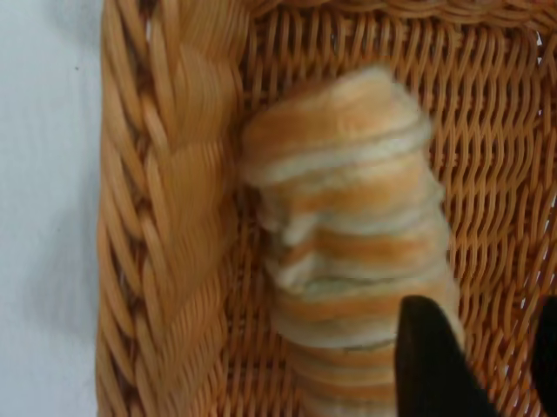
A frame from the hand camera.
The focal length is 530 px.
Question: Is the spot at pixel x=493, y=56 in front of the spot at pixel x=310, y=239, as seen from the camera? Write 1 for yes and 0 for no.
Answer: 0

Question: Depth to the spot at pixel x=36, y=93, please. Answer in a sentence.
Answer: Relative to the camera, the spot at pixel x=36, y=93 sits at a depth of 19.4 centimeters.

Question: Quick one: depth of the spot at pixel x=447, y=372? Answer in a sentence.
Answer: In this image, the depth of the spot at pixel x=447, y=372 is roughly 9.1 centimeters.

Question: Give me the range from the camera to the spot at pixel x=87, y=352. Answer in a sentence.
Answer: The z-distance from the camera to the spot at pixel x=87, y=352 is 22.8 centimeters.

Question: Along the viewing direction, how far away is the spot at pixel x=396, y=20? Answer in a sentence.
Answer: From the lens, the spot at pixel x=396, y=20 is about 20.2 centimeters away.

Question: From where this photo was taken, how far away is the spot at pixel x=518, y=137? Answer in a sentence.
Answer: The spot at pixel x=518, y=137 has a depth from the camera of 22.4 centimeters.

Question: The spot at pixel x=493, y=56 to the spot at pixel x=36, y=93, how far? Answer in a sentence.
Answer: From the spot at pixel x=493, y=56 to the spot at pixel x=36, y=93 it is 17.5 centimeters.

